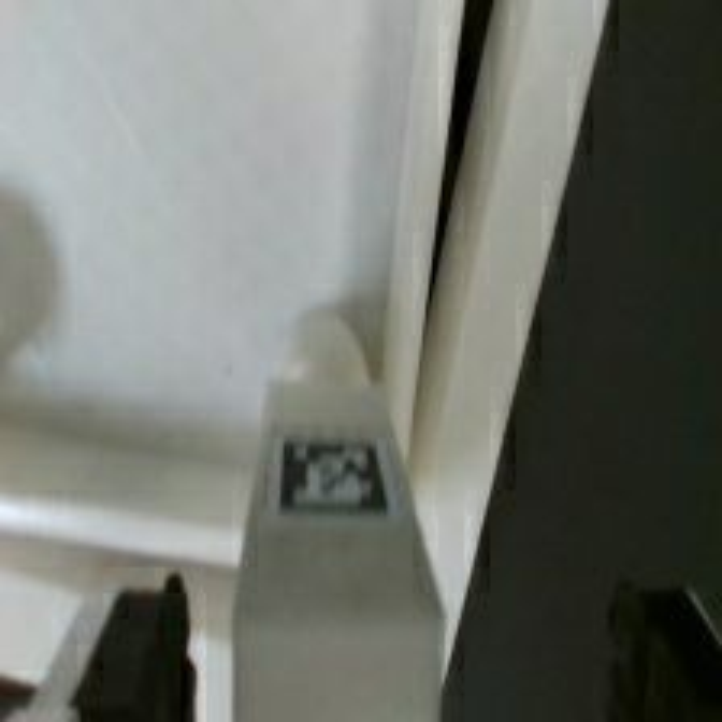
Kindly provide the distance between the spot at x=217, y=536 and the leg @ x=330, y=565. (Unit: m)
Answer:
It comes to 0.076 m.
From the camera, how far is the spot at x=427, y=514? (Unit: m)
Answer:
That's 0.153 m.
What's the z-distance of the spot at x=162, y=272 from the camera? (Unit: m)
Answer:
Maybe 0.155 m.
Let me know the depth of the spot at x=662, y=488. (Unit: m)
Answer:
Estimated at 0.199 m.
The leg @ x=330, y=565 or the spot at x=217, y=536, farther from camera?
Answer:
The spot at x=217, y=536, I'd say.
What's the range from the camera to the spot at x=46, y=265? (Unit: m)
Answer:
0.150 m from the camera.
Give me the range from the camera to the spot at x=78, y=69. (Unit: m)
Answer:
The depth is 0.142 m.
